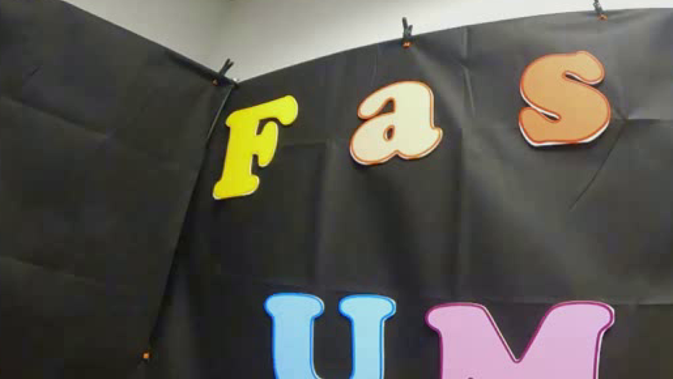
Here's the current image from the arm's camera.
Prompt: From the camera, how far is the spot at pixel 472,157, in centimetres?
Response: 85.8 cm

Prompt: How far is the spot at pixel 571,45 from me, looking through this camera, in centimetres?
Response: 84.2 cm

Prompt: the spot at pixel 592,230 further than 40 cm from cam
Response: yes

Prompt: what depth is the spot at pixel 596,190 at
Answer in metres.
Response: 0.696 m

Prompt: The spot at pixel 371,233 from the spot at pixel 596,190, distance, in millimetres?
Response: 490 mm

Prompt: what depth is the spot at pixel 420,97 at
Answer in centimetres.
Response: 98.8 cm

